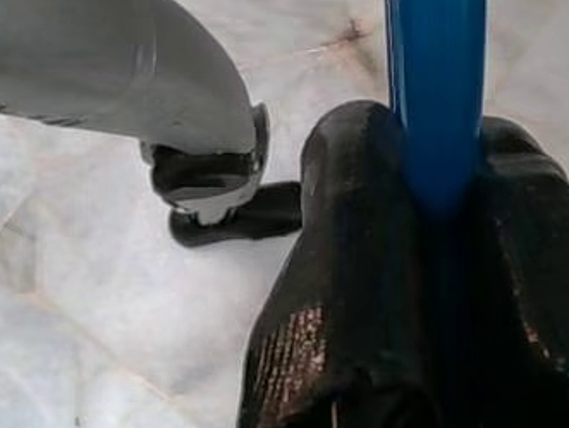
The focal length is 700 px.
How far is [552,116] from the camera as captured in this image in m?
0.861

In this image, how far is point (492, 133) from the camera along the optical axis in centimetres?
7.5

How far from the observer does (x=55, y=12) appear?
32.1 centimetres

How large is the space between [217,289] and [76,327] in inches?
6.65

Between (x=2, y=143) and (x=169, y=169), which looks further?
(x=2, y=143)

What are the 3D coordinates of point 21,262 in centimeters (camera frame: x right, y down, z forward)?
(-31.1, 5.7, 88.1)

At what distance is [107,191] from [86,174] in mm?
37

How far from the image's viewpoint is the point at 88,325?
834mm

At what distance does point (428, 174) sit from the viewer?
0.233ft

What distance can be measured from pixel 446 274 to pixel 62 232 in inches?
33.74

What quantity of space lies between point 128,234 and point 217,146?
407 mm

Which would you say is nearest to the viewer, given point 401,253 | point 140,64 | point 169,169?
point 401,253

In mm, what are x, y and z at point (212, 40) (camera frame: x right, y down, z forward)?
(-42, -104, 422)

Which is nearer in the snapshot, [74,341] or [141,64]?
[141,64]

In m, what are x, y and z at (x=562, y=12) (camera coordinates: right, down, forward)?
(0.379, -0.274, 0.897)

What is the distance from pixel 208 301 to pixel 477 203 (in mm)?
756

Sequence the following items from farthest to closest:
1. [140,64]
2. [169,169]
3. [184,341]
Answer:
1. [184,341]
2. [169,169]
3. [140,64]

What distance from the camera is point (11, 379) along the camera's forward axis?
836mm

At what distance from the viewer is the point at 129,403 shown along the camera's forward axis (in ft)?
2.611

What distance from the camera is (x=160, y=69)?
1.223ft

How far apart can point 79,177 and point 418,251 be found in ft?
2.874

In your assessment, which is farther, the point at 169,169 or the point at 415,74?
the point at 169,169

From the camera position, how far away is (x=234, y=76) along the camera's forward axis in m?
0.448
